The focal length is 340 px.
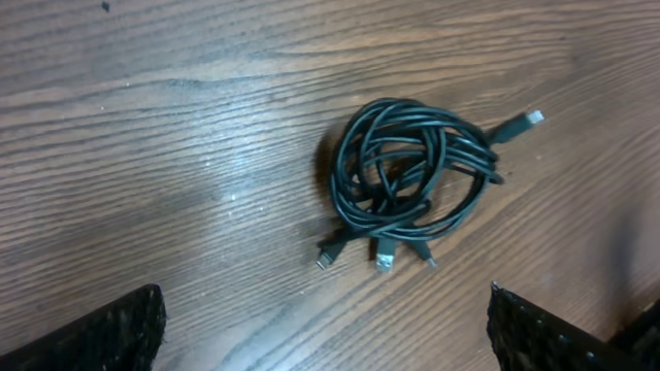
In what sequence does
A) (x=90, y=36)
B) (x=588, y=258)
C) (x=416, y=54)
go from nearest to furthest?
(x=90, y=36) → (x=416, y=54) → (x=588, y=258)

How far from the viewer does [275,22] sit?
0.731 ft

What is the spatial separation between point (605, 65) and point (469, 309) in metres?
0.313

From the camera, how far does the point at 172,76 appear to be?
19.9cm

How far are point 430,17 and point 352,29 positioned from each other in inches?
2.96

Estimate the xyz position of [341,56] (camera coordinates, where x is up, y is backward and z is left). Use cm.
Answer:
(9.4, -24.1, -0.8)

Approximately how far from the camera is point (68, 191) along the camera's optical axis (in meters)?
0.179

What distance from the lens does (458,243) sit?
28.4 cm

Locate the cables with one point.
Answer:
(459, 149)

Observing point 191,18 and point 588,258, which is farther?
point 588,258

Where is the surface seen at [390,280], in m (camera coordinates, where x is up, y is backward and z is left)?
(-0.073, -0.258, -0.046)

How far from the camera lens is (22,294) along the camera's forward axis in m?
0.172

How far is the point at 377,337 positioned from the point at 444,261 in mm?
83

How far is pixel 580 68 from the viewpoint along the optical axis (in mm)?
349

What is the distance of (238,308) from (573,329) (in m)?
0.188

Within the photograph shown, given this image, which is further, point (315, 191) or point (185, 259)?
point (315, 191)

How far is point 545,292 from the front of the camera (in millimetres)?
328

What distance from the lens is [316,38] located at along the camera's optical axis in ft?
0.768
